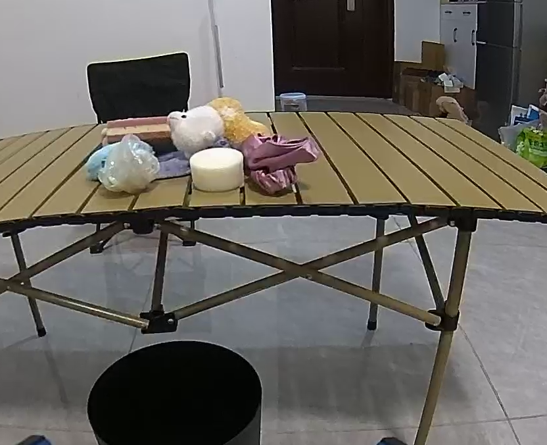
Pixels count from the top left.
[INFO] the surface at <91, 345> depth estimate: 108 cm
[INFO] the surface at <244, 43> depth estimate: 208 cm
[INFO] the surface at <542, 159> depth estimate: 244 cm
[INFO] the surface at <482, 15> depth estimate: 293 cm
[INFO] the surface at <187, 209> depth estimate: 51 cm
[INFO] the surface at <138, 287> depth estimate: 134 cm
